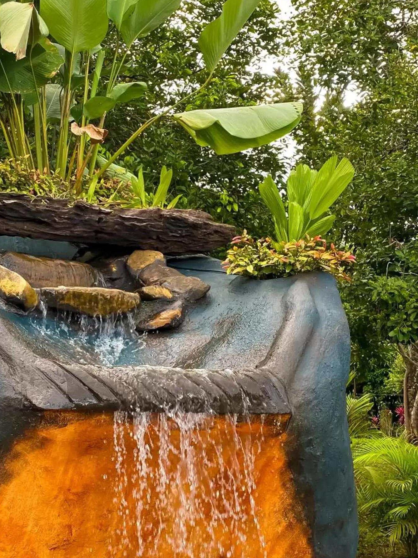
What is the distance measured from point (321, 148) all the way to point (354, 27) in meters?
1.35

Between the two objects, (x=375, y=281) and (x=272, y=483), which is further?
(x=375, y=281)

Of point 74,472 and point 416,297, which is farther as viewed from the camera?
point 416,297

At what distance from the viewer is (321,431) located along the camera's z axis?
499 cm

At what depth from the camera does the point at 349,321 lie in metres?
8.66

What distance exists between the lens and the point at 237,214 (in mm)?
9729

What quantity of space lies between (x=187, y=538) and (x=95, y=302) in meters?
1.82

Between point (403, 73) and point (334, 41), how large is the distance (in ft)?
2.96

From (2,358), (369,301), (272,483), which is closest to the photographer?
(2,358)

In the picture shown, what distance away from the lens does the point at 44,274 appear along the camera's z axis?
5927 millimetres

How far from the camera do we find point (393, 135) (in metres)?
8.54

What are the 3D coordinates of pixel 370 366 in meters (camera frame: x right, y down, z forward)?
(2.13, 1.15, 10.46)

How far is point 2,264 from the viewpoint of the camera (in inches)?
227

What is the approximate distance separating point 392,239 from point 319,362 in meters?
3.56

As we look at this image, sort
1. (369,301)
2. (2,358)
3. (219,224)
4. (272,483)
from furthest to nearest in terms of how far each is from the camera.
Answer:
(369,301)
(219,224)
(272,483)
(2,358)

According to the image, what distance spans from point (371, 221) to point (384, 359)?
7.09ft

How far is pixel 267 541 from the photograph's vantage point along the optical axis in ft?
15.9

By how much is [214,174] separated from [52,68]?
3395 mm

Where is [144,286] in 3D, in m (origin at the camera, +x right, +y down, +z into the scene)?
(-0.50, 0.06, 6.13)

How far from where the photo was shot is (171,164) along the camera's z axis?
9.18 metres

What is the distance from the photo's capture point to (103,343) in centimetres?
545

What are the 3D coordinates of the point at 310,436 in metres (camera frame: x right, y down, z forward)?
(0.64, 0.98, 4.93)
